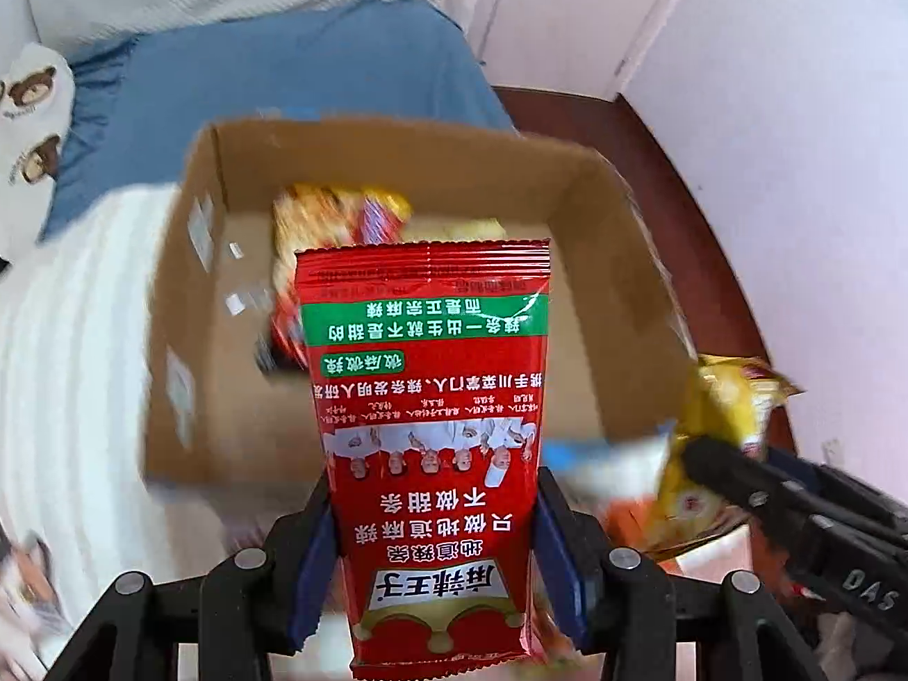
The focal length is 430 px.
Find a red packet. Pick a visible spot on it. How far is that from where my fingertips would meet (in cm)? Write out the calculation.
Where the fingertips would meet: pixel (431, 474), depth: about 13.1 cm
Red packet: pixel (425, 342), depth: about 9.3 cm
Ahead = object depth - fingertip depth = 9.3 - 13.1 = -3.8 cm
Right of the fingertips: about -0.1 cm
Down from the fingertips: about -3.9 cm
Total distance = sqrt(ahead^2 + right^2 + down^2) = sqrt((-3.8)^2 + (-0.1)^2 + (-3.9)^2) = 5.4 cm
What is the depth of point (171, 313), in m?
0.24
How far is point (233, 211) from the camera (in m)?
0.33
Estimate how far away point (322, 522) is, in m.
0.09
